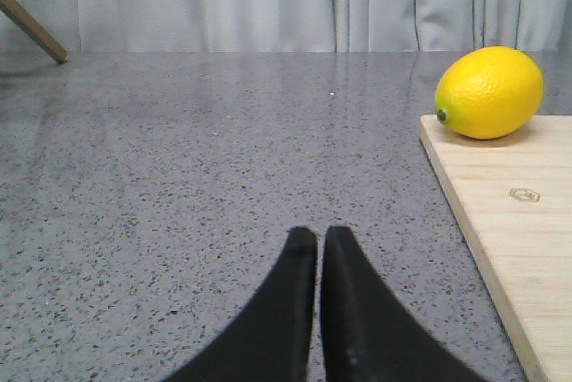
<question>For the lemon, is its width over 2.4 inches?</question>
<answer>Yep</answer>
